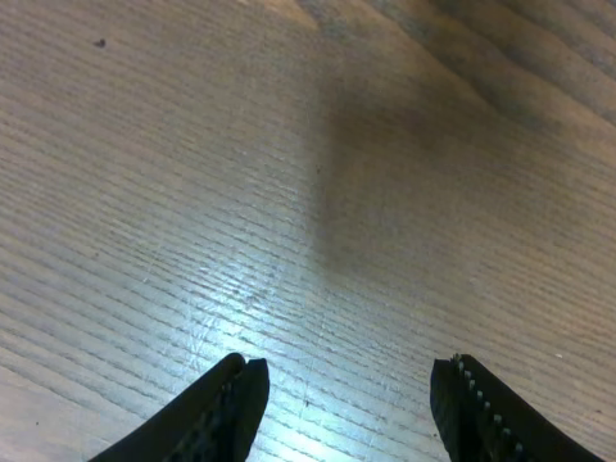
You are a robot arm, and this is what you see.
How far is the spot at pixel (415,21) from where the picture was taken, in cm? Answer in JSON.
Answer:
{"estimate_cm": 16.0}
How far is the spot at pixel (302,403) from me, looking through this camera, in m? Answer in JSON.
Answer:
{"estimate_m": 0.180}
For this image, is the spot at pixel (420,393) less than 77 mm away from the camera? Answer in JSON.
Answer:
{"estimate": false}
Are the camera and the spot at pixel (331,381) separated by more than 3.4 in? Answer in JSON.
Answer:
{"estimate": true}
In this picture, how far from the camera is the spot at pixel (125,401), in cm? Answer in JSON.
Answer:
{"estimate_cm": 18.5}
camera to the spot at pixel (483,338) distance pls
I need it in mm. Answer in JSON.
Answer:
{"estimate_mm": 171}
